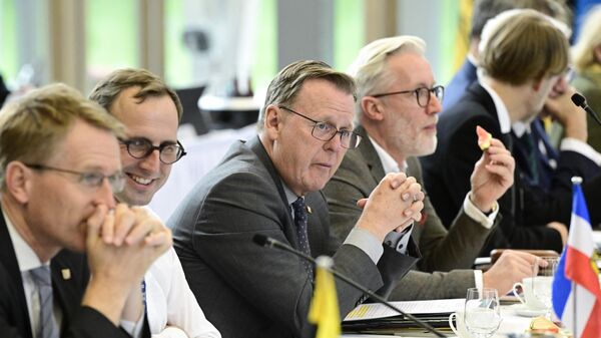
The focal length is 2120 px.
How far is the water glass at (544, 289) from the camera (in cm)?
554.3
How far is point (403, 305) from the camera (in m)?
5.358
